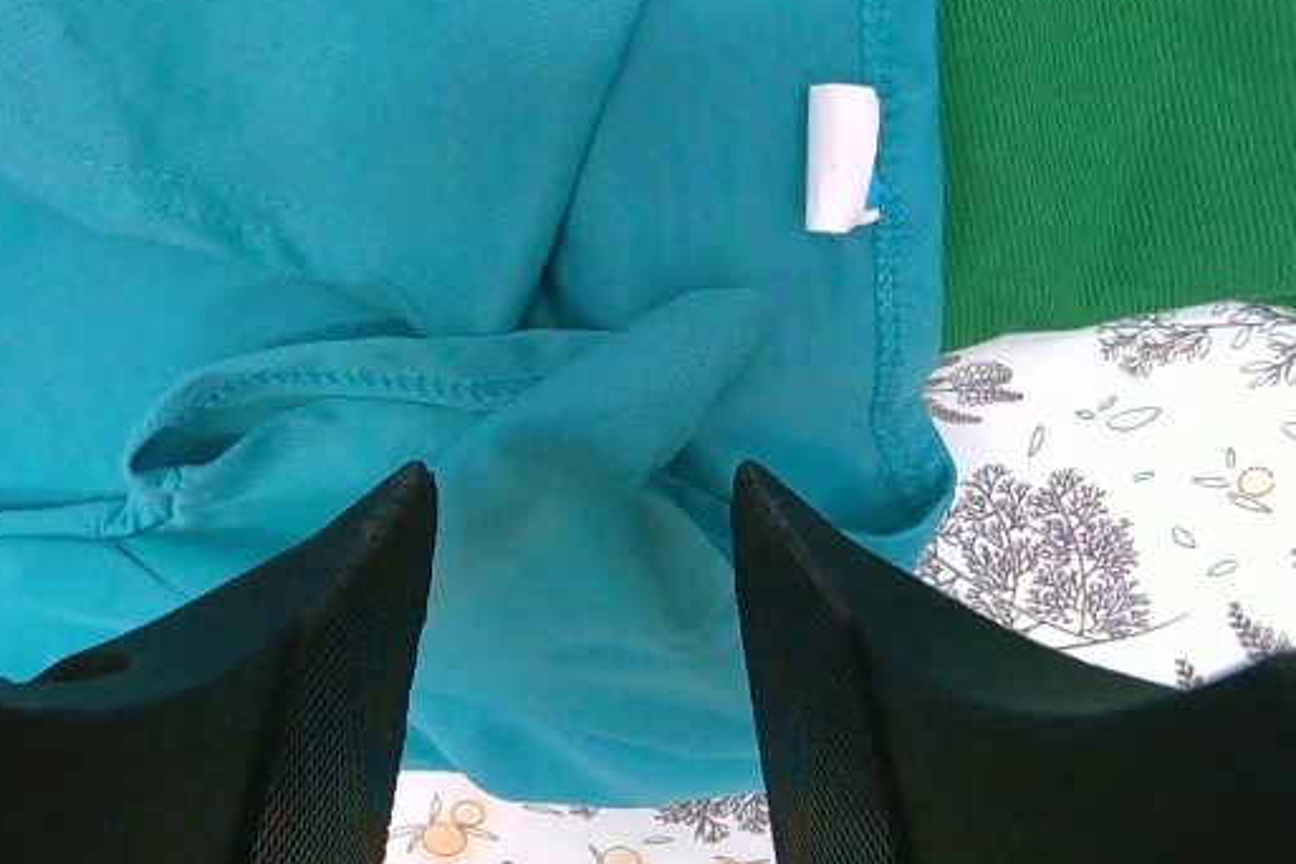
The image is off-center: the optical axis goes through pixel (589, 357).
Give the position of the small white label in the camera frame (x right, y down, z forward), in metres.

(0.045, -0.043, 0.174)

